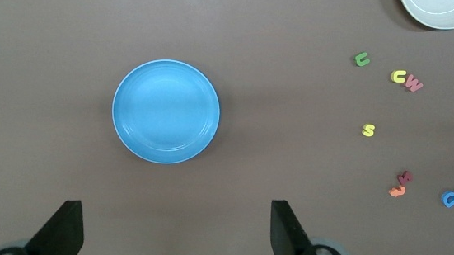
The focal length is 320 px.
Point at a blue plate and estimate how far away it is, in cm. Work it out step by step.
Position in the image: (165, 102)
Endpoints: (112, 111), (219, 111)
Span in the image = 219 - 112 = 107 px
True span: about 19.9 cm
Depth = focal length * true span / span in the image = 320 * 19.9 / 107 = 59.5 cm
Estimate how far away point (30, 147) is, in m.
0.619
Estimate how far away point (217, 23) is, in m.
0.589
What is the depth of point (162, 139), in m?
0.616
